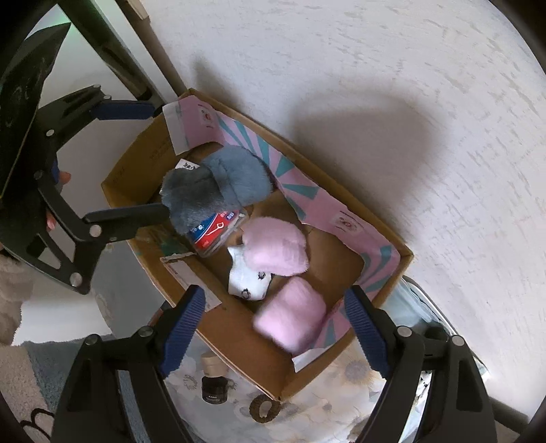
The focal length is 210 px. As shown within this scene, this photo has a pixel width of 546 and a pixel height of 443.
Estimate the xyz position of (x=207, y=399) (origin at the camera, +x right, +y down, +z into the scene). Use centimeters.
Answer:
(-8.4, 22.3, 19.5)

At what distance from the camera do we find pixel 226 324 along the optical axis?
0.588 feet

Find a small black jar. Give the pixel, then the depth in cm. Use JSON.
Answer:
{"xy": [212, 388], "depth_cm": 20.3}

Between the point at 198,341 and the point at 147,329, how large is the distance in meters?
0.228

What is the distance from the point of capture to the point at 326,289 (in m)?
0.225

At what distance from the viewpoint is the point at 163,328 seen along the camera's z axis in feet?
0.229

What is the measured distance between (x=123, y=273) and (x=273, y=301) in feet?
0.902

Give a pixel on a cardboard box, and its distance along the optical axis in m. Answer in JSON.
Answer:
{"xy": [218, 327], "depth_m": 0.168}

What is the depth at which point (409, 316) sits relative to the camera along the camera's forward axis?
0.718ft

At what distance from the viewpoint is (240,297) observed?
22.8cm

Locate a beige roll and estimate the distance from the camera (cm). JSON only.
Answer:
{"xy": [213, 363], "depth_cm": 21.5}

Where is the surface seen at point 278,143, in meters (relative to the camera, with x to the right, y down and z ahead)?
(0.006, -0.081, 0.187)

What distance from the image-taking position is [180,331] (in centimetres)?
7.4

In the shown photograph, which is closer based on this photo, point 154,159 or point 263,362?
point 263,362

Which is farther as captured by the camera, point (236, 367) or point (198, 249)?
point (198, 249)

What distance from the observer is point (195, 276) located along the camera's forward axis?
212 millimetres

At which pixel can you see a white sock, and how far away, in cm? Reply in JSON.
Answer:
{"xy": [248, 281], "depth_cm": 21.7}

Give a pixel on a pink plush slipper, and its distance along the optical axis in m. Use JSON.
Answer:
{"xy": [289, 321], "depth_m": 0.191}

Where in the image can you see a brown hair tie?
[262,408]

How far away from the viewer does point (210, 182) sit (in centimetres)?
22.2

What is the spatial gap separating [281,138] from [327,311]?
0.186 metres

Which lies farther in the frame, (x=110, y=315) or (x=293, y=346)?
(x=110, y=315)
